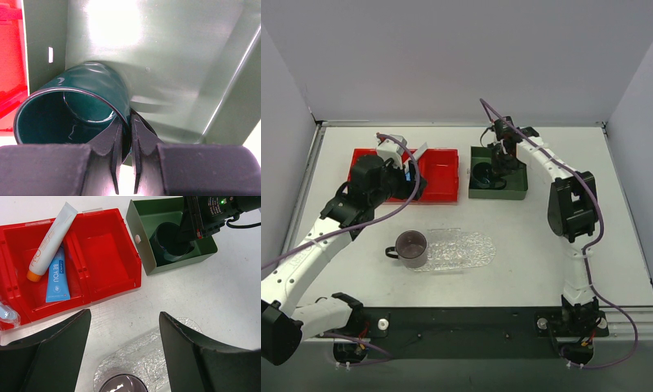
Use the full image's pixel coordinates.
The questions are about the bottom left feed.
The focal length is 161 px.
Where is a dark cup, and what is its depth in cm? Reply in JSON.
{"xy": [122, 384], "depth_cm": 27.5}
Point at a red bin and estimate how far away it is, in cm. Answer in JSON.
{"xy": [110, 257], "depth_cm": 40.7}
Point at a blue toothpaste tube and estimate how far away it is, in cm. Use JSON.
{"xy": [56, 279], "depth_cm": 32.4}
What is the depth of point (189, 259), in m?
0.399
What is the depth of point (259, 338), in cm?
45.4
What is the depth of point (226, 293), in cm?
46.5
